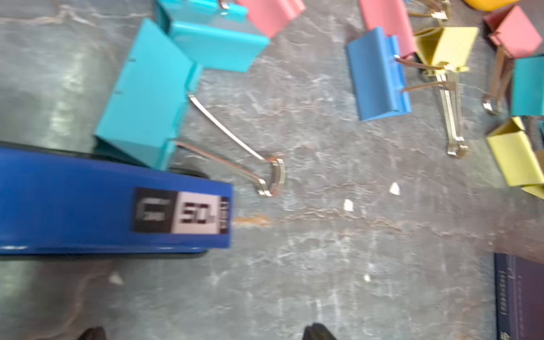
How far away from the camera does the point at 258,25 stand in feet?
0.598

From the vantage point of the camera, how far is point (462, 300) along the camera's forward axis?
0.270 meters

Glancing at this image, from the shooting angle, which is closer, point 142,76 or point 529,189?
point 142,76

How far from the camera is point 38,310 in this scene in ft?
0.324

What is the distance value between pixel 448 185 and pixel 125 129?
259 millimetres

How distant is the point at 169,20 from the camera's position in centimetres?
13.0

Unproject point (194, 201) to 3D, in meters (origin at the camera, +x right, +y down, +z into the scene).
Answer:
(-0.028, 0.010, 0.104)

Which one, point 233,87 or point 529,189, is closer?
point 233,87

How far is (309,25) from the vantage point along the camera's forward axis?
208 mm

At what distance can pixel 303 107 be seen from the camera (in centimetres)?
19.5

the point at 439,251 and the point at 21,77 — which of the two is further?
the point at 439,251

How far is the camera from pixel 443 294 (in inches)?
10.08

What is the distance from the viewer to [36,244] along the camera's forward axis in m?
0.066

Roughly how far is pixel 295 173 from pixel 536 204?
0.308 m

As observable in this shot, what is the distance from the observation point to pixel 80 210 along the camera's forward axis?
74 millimetres

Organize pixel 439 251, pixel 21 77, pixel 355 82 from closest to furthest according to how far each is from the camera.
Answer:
pixel 21 77, pixel 355 82, pixel 439 251

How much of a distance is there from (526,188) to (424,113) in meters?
0.153

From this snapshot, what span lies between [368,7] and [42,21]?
21.2 centimetres

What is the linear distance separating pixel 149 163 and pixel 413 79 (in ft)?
0.756

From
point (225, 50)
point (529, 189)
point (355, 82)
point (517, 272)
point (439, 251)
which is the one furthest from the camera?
point (529, 189)

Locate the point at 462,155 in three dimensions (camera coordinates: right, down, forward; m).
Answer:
(0.151, -0.011, 0.294)

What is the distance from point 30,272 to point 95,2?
11.2 centimetres

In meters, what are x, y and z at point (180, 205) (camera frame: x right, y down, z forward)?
(-0.031, 0.011, 0.099)
